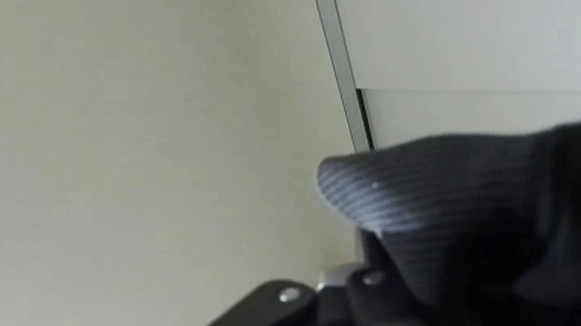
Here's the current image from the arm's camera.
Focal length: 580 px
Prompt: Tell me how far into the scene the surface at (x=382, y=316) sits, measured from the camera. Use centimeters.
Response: approximately 10.7 centimeters

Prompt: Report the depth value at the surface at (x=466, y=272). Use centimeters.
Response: approximately 11.3 centimeters

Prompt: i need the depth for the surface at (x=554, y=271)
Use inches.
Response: approximately 4.0 inches

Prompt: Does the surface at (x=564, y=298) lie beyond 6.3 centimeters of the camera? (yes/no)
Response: yes

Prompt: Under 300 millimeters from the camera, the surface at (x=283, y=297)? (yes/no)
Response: yes

